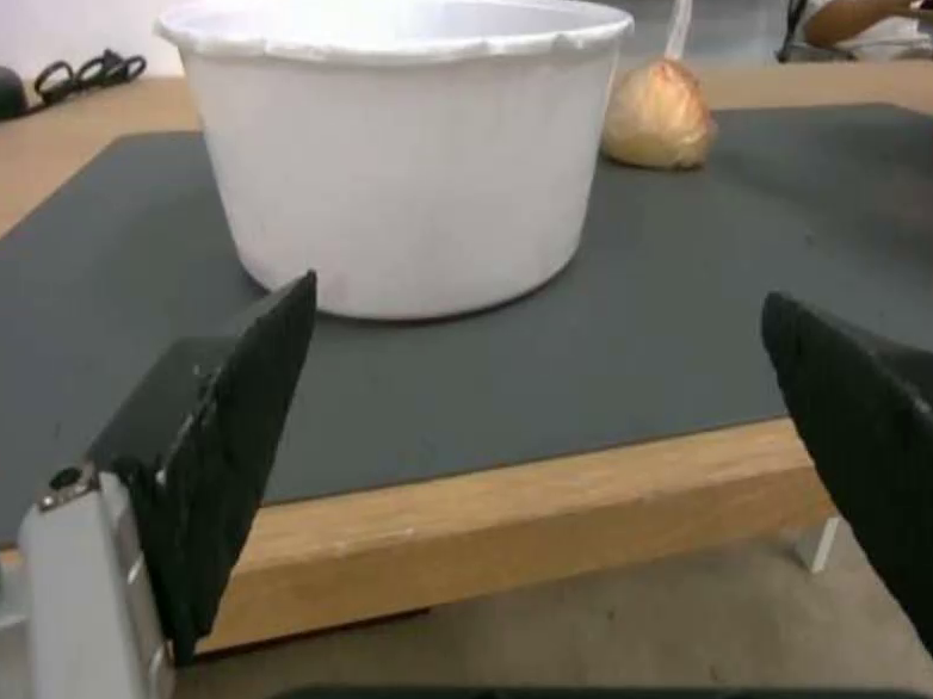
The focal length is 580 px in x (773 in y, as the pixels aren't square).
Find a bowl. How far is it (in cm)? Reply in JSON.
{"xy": [399, 141], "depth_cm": 22.6}
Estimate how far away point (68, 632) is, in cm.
6.1
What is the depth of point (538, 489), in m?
0.199
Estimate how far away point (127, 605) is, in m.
0.064
